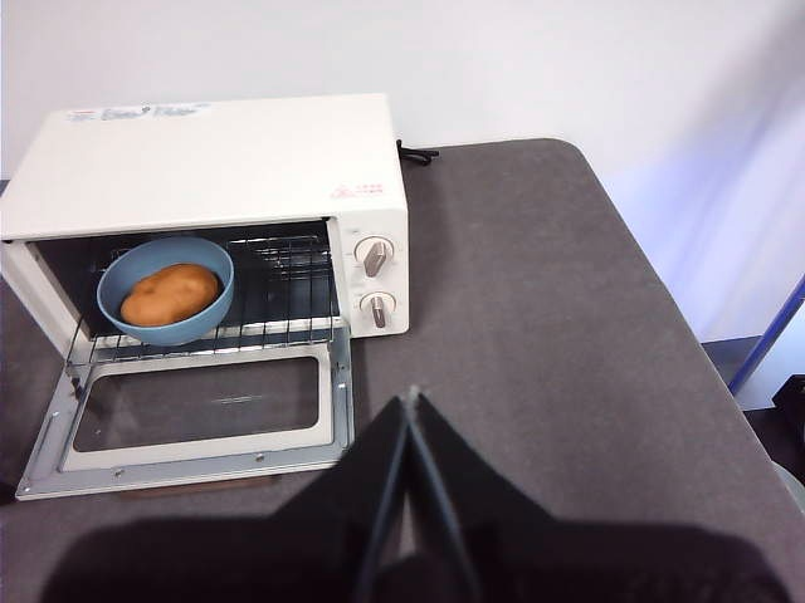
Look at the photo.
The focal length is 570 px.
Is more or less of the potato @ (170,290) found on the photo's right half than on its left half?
less

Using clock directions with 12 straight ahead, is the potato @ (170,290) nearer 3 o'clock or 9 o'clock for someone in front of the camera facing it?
3 o'clock

